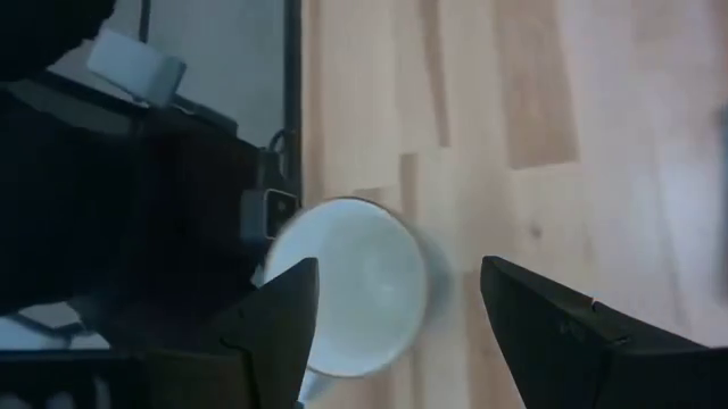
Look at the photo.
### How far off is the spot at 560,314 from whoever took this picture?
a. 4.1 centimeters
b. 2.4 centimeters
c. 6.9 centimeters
c

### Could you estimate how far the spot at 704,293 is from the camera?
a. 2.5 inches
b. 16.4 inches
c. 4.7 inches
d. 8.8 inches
d

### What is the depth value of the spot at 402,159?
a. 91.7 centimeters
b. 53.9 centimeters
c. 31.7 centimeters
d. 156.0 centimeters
c

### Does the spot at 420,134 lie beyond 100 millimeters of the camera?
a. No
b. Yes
b

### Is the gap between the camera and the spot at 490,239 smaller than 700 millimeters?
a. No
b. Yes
b

